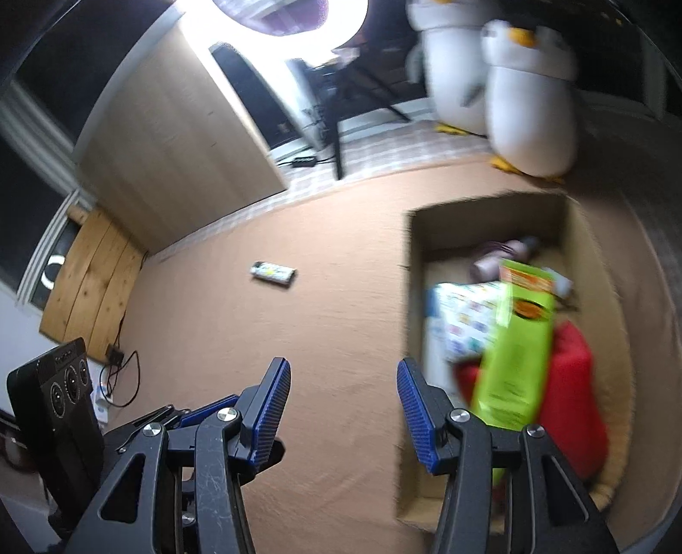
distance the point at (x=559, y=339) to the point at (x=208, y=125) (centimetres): 56.7
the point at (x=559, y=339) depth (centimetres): 13.9
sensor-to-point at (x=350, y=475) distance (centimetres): 19.7
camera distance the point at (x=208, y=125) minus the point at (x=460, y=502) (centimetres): 34.5
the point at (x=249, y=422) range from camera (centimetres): 6.9
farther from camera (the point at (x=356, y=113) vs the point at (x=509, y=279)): point at (x=356, y=113)
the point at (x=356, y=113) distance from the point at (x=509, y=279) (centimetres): 47.8
